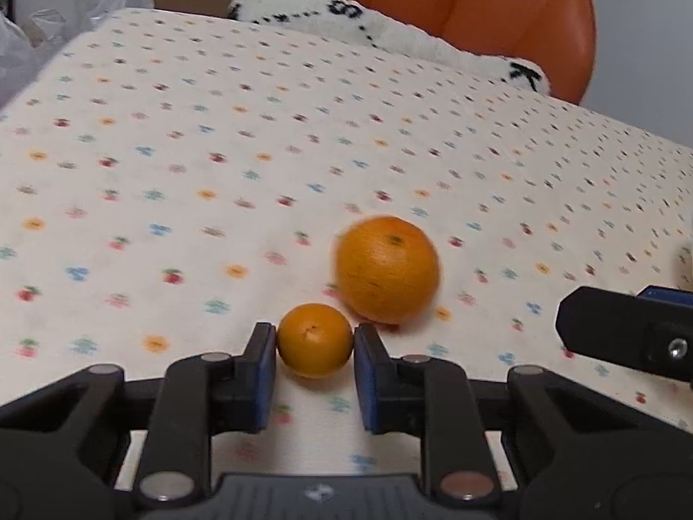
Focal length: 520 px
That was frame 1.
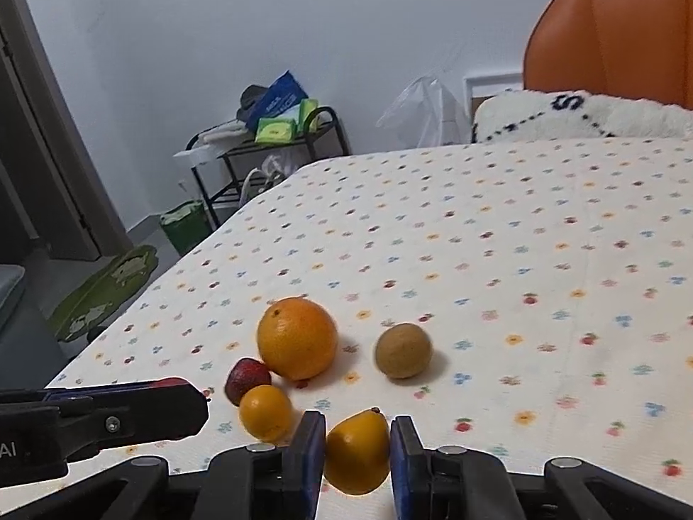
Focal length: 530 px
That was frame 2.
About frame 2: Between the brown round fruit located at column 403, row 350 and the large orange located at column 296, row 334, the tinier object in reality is the brown round fruit.
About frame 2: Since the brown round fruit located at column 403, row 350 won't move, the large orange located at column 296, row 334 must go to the right in the image to meet it.
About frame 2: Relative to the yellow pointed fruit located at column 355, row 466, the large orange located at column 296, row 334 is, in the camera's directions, 1 inch left, 1 inch up and 5 inches forward.
